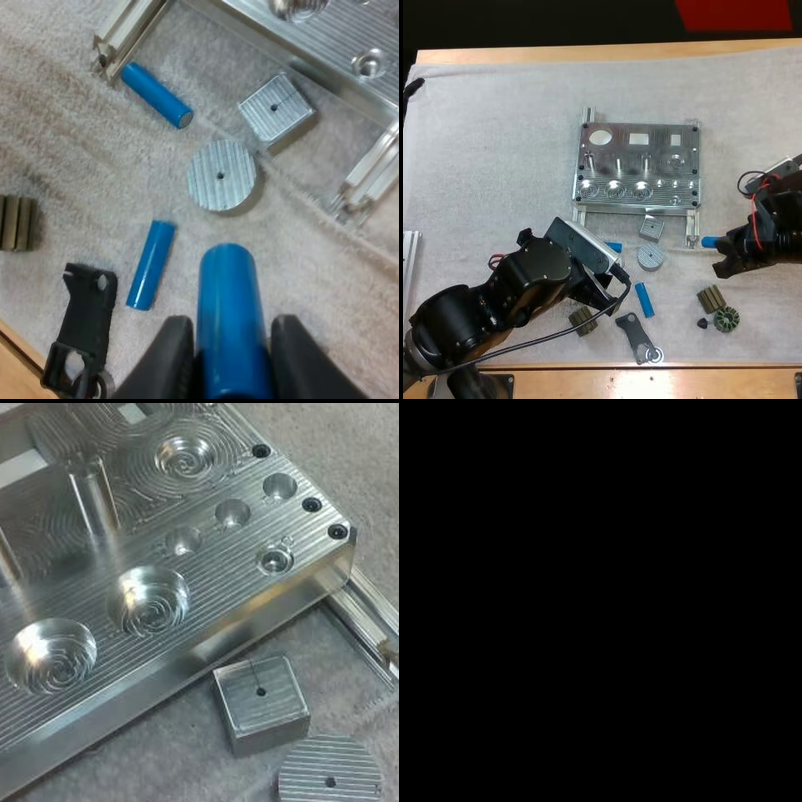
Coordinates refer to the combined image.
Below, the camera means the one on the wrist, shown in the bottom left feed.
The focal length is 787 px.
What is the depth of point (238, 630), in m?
0.397
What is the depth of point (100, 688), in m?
0.362
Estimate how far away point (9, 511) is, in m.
0.408
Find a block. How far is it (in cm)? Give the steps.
Position in the image: (261, 704)
Edges: (246, 660), (275, 746)
Apparent size = sqrt((275 - 246)^2 + (746 - 660)^2) = 91 px
Actual size: about 4.6 cm
Depth = focal length * actual size / apparent size = 787 * 4.6 / 91 = 39.8 cm
